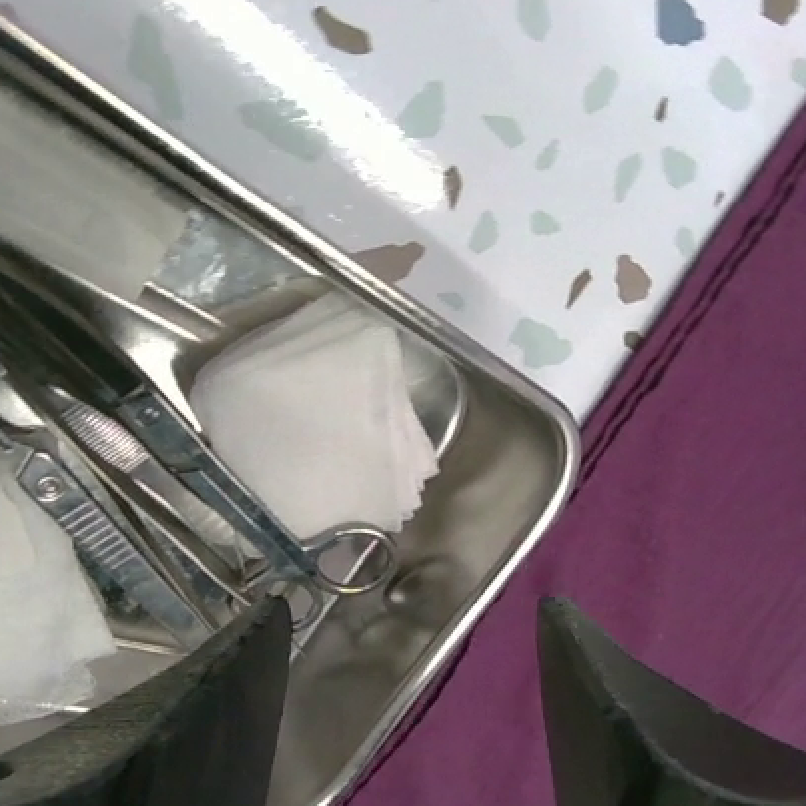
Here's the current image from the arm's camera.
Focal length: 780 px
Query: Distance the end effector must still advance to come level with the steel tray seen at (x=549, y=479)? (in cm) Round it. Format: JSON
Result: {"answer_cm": 6}
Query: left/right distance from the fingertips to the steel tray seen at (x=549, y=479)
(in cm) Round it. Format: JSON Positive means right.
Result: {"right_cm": 3}
